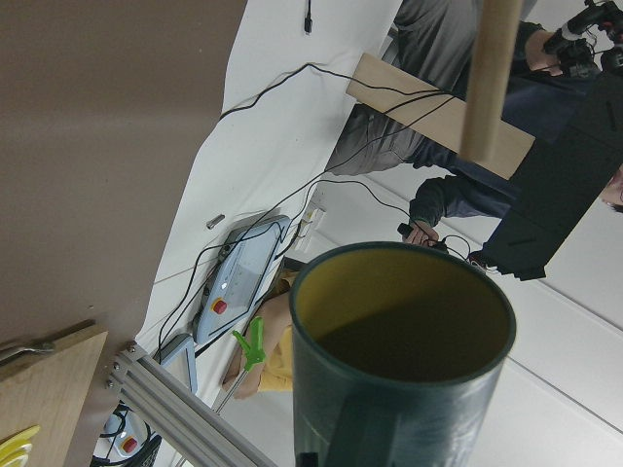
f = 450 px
The spot at pixel <144, 378> is at a depth of 0.6m.
From the lens, the spot at pixel <200, 385> is about 1.3m away.
The camera depth at the spot at pixel <562, 282> is 2.2m.
The depth of the spot at pixel <5, 203> is 0.3m.
The z-distance from the camera to the spot at pixel <65, 373> is 0.5m.
The spot at pixel <561, 411> sits 2.3m from the camera.
